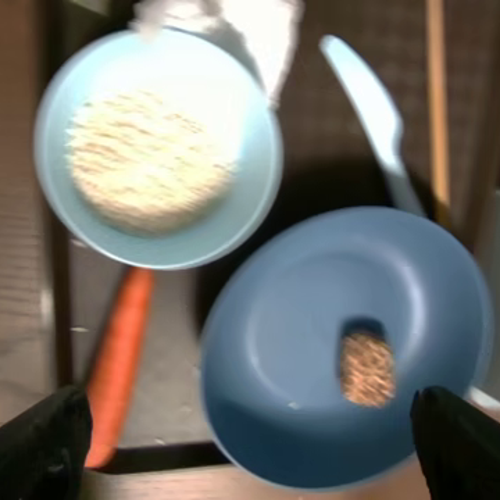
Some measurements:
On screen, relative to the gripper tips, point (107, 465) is lower.
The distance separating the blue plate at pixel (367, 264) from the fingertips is 235 millimeters.
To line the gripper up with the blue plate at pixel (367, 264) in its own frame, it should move 79 millimeters right and 75 millimeters down.
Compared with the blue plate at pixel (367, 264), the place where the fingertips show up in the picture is lower.
